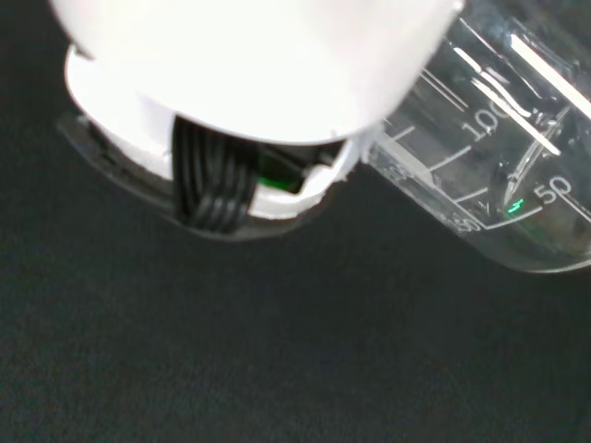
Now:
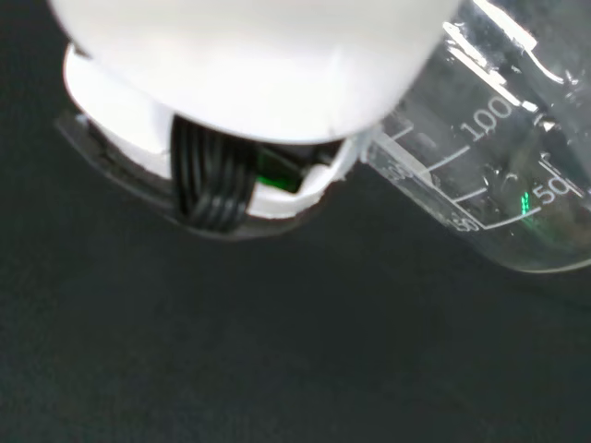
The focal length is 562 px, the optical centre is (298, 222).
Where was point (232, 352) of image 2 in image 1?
[214, 306]
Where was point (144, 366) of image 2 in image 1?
[123, 320]
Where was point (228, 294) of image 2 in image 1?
[211, 248]
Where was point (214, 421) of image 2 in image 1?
[195, 374]
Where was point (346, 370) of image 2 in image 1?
[326, 325]
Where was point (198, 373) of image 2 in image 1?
[179, 327]
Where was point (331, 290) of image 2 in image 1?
[314, 246]
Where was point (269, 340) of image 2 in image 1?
[251, 294]
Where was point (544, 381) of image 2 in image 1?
[506, 336]
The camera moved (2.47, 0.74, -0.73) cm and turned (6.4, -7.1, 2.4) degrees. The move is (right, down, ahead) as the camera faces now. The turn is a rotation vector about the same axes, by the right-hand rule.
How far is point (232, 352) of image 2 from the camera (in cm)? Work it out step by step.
In image 1: (214, 306)
Lens distortion: small
Corrected for the turn = (214, 306) rotated by (-6.4, 7.1, -2.4) degrees = (288, 372)
Disparity in x = 288 − 232 = 56 px
Pixels from centre = 288 − 298 = -10 px
Depth = (focal length × move right − pixels from centre × move ahead) ÷ disparity = (562 × 2.47 − (-10) × (-0.73)) ÷ 56 = (1388.14 − 7.3) ÷ 56 = 1380.84 ÷ 56 = 24.7 cm
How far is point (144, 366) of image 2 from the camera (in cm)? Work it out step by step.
In image 1: (123, 320)
Lens distortion: small
Corrected for the turn = (123, 320) rotated by (-6.4, 7.1, -2.4) degrees = (199, 388)
Disparity in x = 199 − 144 = 55 px
Pixels from centre = 199 − 298 = -99 px
Depth = (focal length × move right − pixels from centre × move ahead) ÷ disparity = (562 × 2.47 − (-99) × (-0.73)) ÷ 55 = (1388.14 − 72.27) ÷ 55 = 1315.87 ÷ 55 = 23.9 cm
